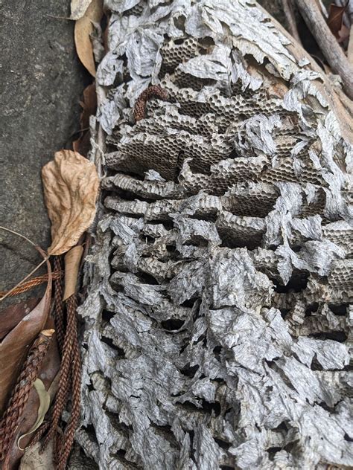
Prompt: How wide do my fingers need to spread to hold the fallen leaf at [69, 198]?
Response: 38 millimetres

